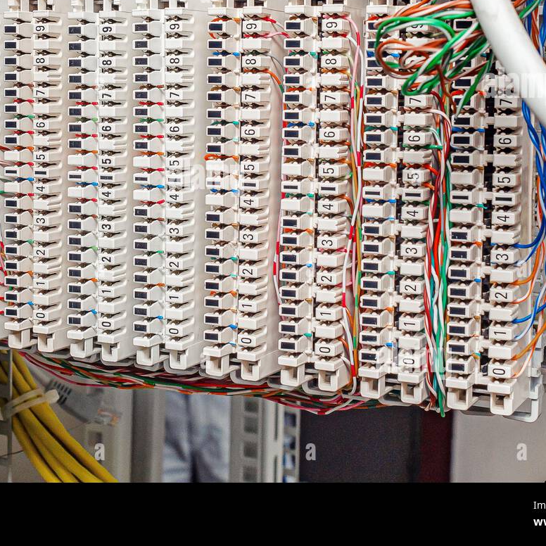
- Find the true width of the yellow cable located at x=58, y=426. Answer in mm. Reply in plain English.
- Around 5 millimetres, I'd say.
- Which is the more faraway one, the yellow cable located at x=58, y=426 or the row of terminal block located at x=179, y=189? Reply in plain English.
- The yellow cable is farther.
- i need the depth for the bundle of colored wire located at x=437, y=79
Answer in mm. Reply in plain English.
- Roughly 323 millimetres from the viewpoint.
